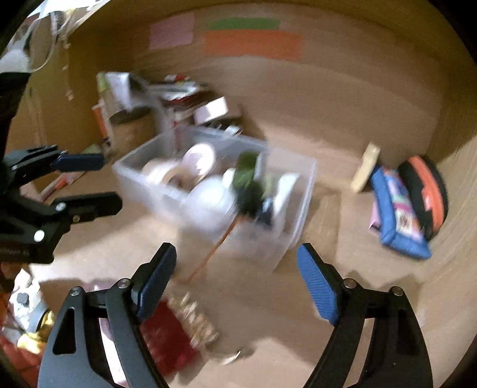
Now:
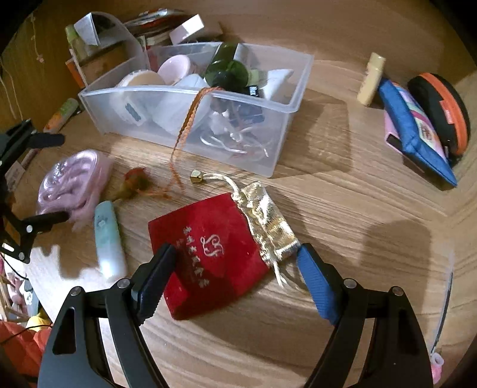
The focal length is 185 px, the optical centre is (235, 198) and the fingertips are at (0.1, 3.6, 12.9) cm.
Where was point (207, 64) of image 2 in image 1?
[228, 164]
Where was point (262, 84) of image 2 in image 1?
[274, 194]
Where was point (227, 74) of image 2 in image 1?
[248, 191]
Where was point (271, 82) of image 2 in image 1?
[281, 194]
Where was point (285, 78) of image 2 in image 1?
[294, 185]
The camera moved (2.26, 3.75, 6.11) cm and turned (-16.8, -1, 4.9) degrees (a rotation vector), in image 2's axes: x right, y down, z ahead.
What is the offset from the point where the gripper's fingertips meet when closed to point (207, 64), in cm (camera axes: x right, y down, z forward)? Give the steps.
Match in image 1: (228, 164)
Lens distortion: too large to triangulate
Depth by eye ≈ 22.7 cm
Right of the camera ≈ -4.3 cm
Down from the camera ≈ -20.7 cm
From the fingertips = (right, down, depth) - fingertips = (-4.3, -20.7, 22.7) - (0.1, 3.6, 12.9) = (-4.4, -24.3, 9.8) cm
Is that point where the fingertips would close? no
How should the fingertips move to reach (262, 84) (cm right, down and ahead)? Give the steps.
Match in image 1: (274, 194)
Lens distortion: too large to triangulate
Depth by eye ≈ 14.9 cm
Right of the camera ≈ 2.5 cm
Down from the camera ≈ -10.8 cm
From the fingertips = (right, down, depth) - fingertips = (2.5, -10.8, 14.9) - (0.1, 3.6, 12.9) = (2.4, -14.4, 2.0) cm
Is that point where the fingertips would close? no
